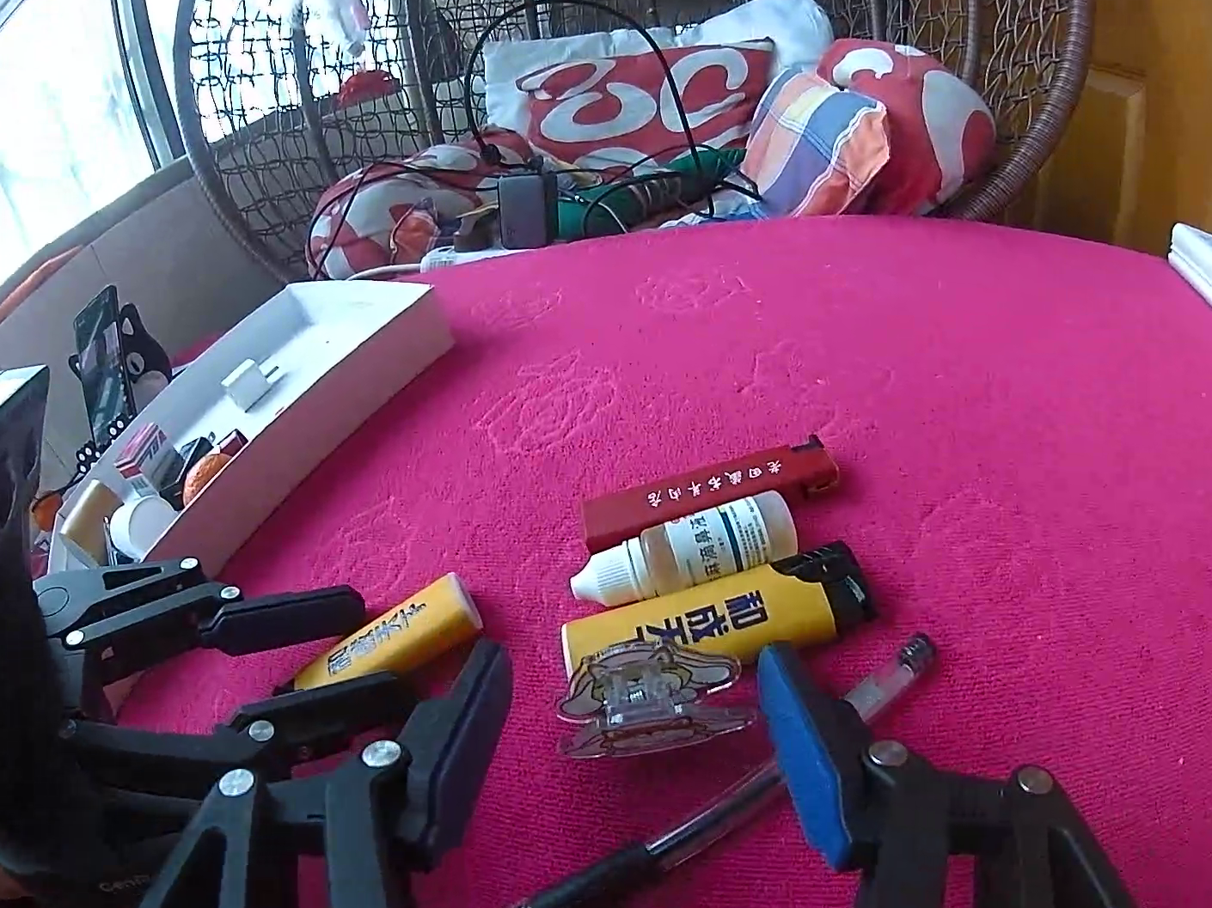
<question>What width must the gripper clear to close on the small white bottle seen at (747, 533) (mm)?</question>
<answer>18</answer>
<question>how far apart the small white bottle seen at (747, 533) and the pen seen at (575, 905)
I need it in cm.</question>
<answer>9.9</answer>
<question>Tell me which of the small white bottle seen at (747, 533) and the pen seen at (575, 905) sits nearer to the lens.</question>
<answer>pen</answer>
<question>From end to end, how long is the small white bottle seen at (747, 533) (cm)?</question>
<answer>6.2</answer>
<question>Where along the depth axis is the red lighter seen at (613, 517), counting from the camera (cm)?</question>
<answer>15.6</answer>
